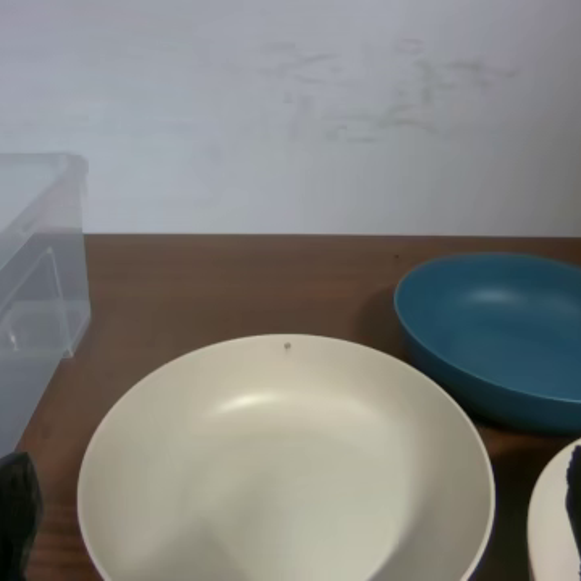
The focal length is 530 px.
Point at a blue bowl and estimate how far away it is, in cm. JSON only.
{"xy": [538, 338], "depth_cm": 44.1}
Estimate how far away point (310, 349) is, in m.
0.350
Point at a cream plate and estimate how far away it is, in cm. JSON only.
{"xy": [288, 460], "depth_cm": 32.2}
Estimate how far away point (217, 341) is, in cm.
43.3
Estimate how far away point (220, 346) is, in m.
0.343
